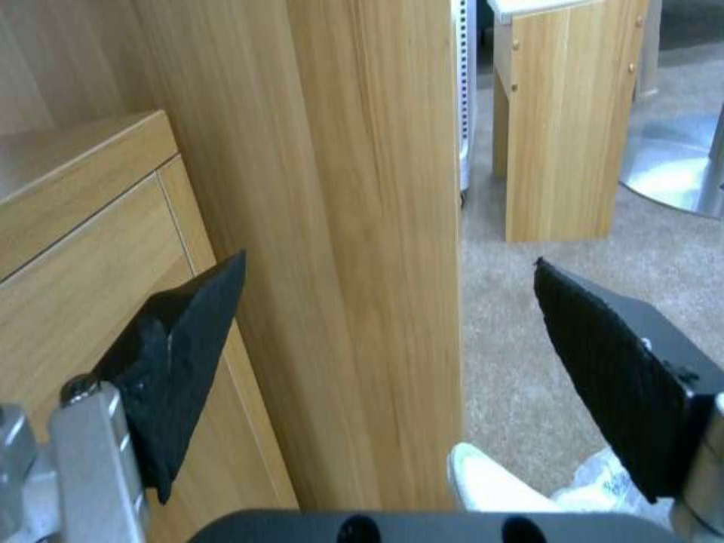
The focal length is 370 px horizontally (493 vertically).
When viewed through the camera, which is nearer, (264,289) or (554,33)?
(264,289)

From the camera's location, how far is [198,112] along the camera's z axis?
0.250 m

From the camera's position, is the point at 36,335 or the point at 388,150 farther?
the point at 388,150

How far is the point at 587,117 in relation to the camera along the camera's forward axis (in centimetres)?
79.5

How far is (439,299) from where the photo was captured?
0.838 feet

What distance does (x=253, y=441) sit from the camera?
13.20 inches

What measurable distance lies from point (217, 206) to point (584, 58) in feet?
2.608

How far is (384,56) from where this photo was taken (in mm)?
202

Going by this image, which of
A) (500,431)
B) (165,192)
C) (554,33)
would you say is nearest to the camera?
(165,192)

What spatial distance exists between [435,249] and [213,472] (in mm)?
261

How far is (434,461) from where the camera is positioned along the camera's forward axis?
1.091 feet

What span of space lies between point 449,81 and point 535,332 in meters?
0.628

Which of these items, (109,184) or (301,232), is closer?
(109,184)

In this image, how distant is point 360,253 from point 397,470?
184 millimetres

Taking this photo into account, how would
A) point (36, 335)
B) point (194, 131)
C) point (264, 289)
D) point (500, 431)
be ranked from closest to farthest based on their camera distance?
1. point (36, 335)
2. point (194, 131)
3. point (264, 289)
4. point (500, 431)

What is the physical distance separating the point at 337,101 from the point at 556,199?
830 mm

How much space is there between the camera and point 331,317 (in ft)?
0.967

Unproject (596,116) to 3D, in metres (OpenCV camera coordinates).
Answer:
(0.512, -0.252, 0.792)

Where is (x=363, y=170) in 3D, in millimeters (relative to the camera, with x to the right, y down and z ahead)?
(2, -48, 232)

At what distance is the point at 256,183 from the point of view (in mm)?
259

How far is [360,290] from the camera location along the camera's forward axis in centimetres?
27.3

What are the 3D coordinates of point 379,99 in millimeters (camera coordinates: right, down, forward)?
(12, -74, 211)

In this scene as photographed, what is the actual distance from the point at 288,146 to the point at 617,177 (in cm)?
88.3
